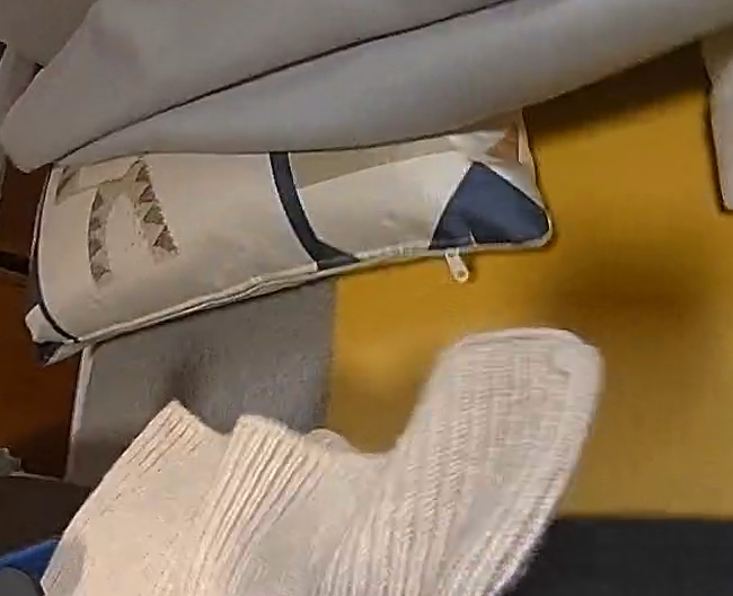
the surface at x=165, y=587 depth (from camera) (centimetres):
18.5
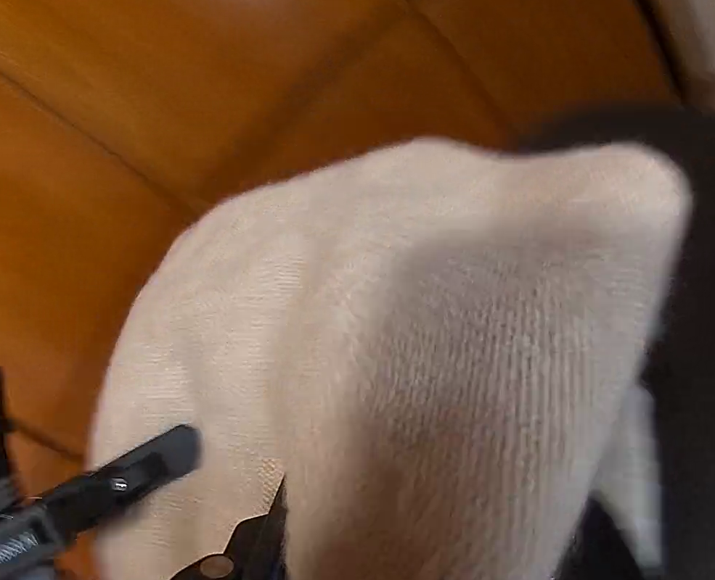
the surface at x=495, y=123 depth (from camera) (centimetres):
66.3
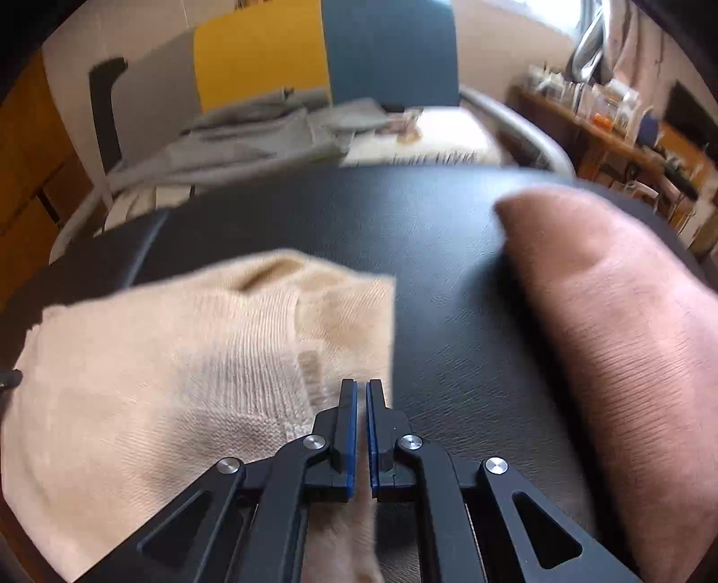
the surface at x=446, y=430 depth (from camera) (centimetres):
13.3
